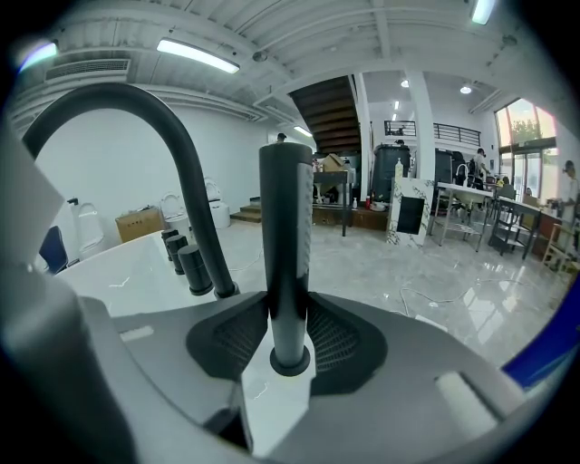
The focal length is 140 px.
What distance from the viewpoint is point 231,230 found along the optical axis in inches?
94.26

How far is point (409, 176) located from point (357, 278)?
1593mm

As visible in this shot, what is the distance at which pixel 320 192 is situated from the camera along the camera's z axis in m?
2.136

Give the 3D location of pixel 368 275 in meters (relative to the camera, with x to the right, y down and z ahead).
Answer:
(0.692, 0.415, 1.050)

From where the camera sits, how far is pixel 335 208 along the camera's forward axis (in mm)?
1956

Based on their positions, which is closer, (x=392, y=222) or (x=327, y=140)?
(x=392, y=222)

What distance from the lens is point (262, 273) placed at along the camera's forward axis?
4.019ft

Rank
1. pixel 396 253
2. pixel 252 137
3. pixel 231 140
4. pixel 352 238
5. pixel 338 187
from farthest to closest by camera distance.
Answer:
pixel 252 137
pixel 231 140
pixel 338 187
pixel 352 238
pixel 396 253

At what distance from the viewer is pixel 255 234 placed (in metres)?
2.159

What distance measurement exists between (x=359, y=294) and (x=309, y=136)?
5.990 meters

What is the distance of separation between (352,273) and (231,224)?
8.164 ft

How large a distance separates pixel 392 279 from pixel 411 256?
1.760 feet

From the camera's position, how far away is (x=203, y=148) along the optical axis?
238.4 centimetres

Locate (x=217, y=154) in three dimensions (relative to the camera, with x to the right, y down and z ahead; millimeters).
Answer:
(-1597, -1650, 2693)

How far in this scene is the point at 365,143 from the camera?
192.9 cm

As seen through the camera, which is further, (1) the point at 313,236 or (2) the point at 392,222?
(1) the point at 313,236

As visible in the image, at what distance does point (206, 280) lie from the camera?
0.708ft
